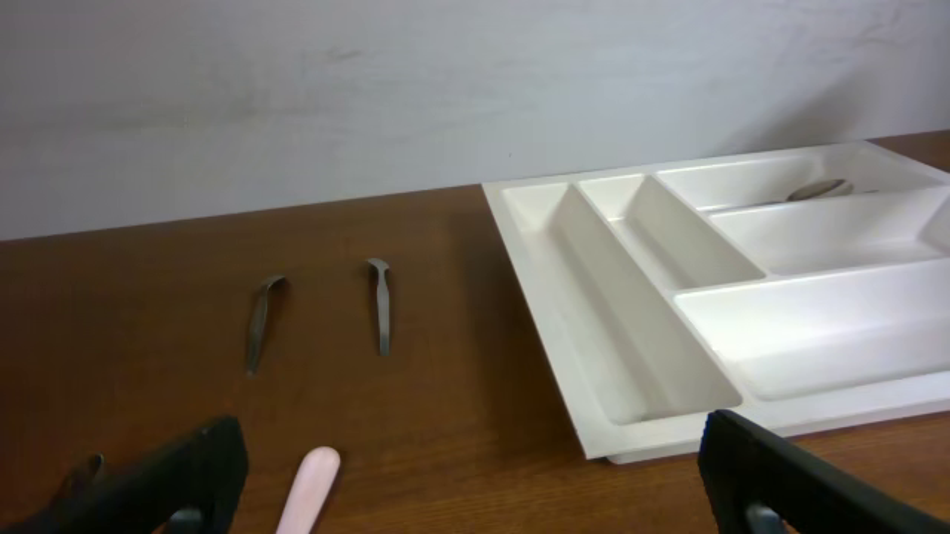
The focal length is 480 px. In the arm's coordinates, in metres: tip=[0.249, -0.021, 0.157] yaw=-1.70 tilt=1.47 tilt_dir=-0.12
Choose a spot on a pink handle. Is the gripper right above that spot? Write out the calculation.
Pink handle: pixel (318, 469)
Going straight down, the gripper lands: below the image
Offset right in the image ≈ -0.099 m
Offset up in the image ≈ 0.108 m
Image right, in the arm's axes = (cos(yaw), sin(yaw)) = (cos(-1.70), sin(-1.70)) = (-0.129, -0.992)
Image up, in the arm's axes = (-sin(yaw), cos(yaw)) = (0.992, -0.129)
Move = offset right × image right + offset up × image up = -0.099 × (-0.129, -0.992) + 0.108 × (0.992, -0.129) = (0.120, 0.084) m
New position = tip + move = (0.249, -0.021) + (0.120, 0.084) = (0.369, 0.063) m
Distance to move = √(0.120² + 0.084²) = 0.146 m
Lined up (within 0.02 m)? 0.146 ≥ 0.02, so no
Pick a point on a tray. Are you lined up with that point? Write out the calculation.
Tray: pixel (723, 297)
Going straight down, the gripper lands: below the image
Offset right in the image ≈ 0.162 m
Offset up in the image ≈ 0.204 m
Image right, in the arm's axes = (cos(yaw), sin(yaw)) = (cos(-1.70), sin(-1.70)) = (-0.129, -0.992)
Image up, in the arm's axes = (-sin(yaw), cos(yaw)) = (0.992, -0.129)
Move = offset right × image right + offset up × image up = 0.162 × (-0.129, -0.992) + 0.204 × (0.992, -0.129) = (0.181, -0.187) m
New position = tip + move = (0.249, -0.021) + (0.181, -0.187) = (0.430, -0.208) m
Distance to move = √(0.181² + (-0.187)²) = 0.260 m
Lined up (within 0.02 m)? 0.260 ≥ 0.02, so no
